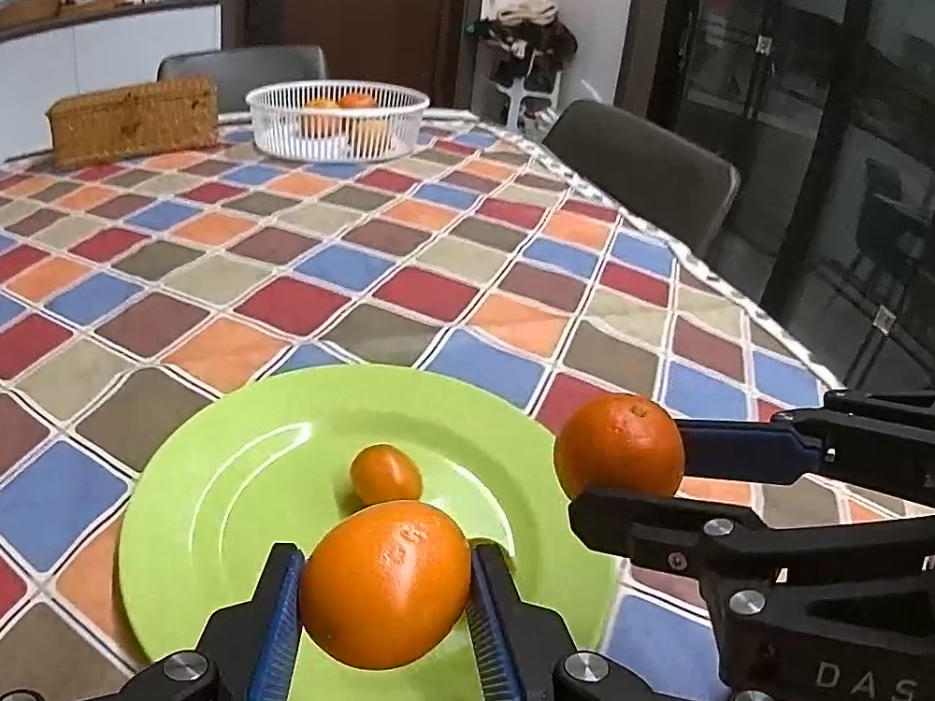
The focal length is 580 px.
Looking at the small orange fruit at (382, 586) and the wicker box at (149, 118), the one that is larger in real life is the wicker box.
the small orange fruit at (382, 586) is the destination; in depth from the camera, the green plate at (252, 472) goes closer
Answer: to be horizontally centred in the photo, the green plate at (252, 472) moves right.
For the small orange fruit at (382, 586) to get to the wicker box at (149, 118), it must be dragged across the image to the left.
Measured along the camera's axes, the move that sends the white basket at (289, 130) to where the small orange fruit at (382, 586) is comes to 0.127 meters right, 0.408 meters down and 0.589 meters back.
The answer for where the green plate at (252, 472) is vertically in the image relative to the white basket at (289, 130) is down.
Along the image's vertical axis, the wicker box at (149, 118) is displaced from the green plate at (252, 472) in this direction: up.
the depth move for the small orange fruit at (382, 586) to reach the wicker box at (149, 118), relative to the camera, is farther
